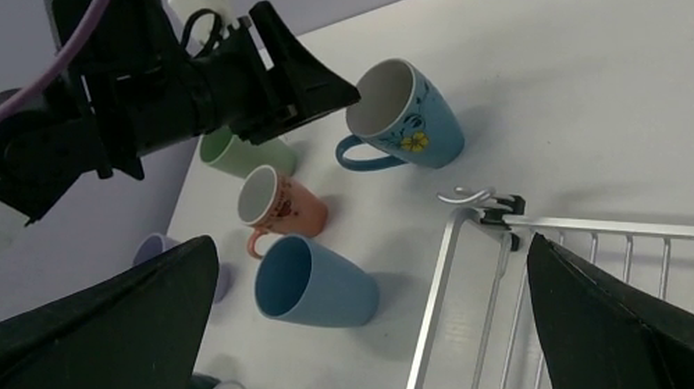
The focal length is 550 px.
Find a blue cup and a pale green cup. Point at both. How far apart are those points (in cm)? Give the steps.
Blue cup: at (401, 116), depth ≈ 47.0 cm
Pale green cup: at (226, 150), depth ≈ 64.1 cm
Difference across the image ≈ 20.3 cm
Depth difference = 64.1 - 47.0 = 17.1 cm
Total distance = sqrt(difference across the image^2 + depth difference^2) = sqrt(20.3^2 + 17.1^2) = 26.5 cm
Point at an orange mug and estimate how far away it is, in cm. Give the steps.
Location: (274, 204)
Edge pixels: (241, 220), (310, 191)
Size in the image = sqrt((310 - 241)^2 + (220 - 191)^2) = 75 px
Physical size ≈ 8.2 cm
Depth = focal length * physical size / size in the image = 550 * 8.2 / 75 = 60.1 cm
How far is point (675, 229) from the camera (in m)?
0.361
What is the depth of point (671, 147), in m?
0.416
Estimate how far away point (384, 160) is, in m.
0.557
